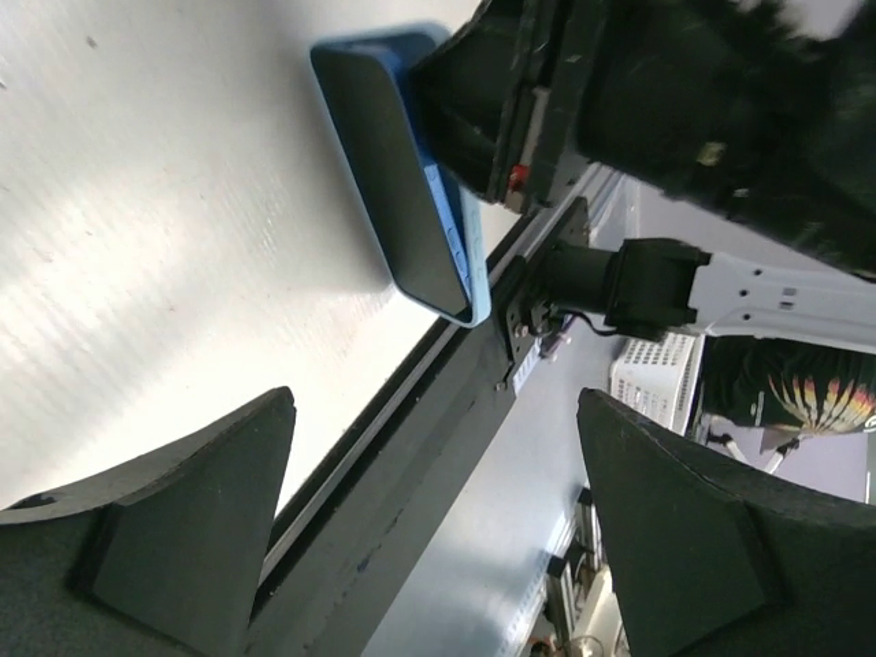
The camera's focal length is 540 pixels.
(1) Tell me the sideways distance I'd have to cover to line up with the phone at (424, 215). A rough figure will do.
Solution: About 6 mm to the left.
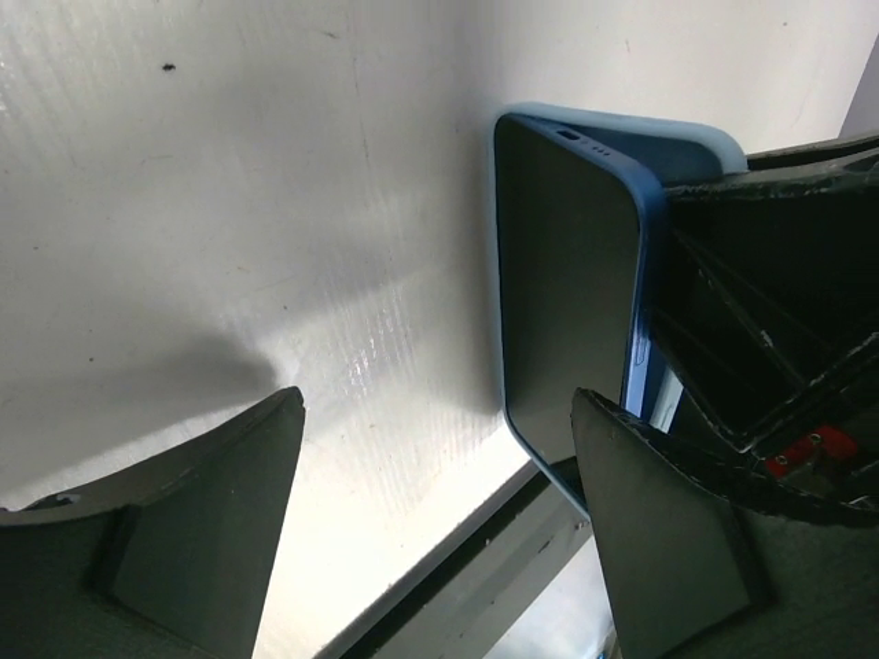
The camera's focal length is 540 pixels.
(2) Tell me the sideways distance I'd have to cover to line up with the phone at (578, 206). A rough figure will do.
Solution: About 36 mm to the right.
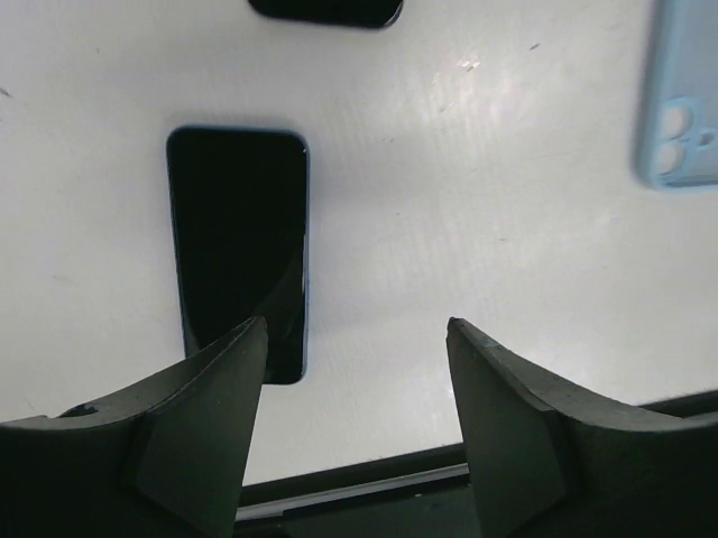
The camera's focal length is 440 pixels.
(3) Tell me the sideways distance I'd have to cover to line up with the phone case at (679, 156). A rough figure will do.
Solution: About 163 mm to the right.
